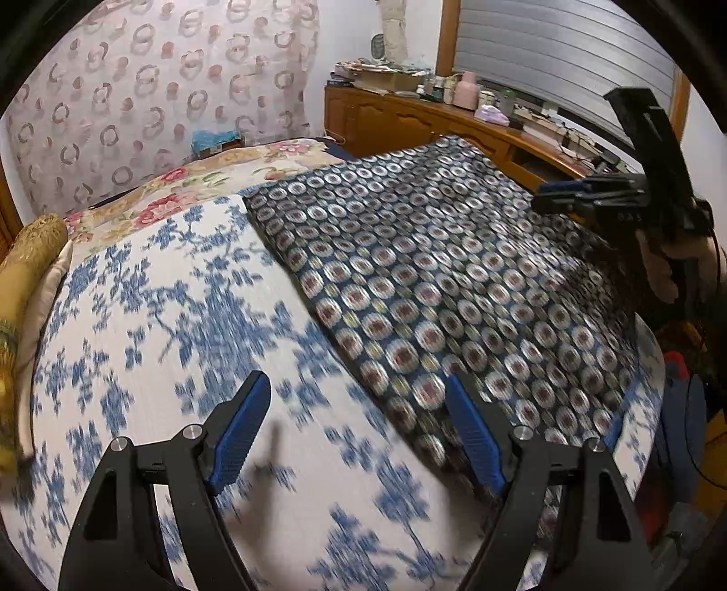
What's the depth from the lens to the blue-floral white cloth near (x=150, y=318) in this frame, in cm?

about 17.1 centimeters

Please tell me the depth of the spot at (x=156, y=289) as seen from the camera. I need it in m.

about 0.189 meters

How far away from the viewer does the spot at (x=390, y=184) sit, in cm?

about 26.3 centimeters

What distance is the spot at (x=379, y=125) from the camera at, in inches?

about 58.6 inches

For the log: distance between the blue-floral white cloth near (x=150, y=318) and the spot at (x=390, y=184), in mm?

about 248 millimeters

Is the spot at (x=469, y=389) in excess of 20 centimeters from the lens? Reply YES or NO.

NO

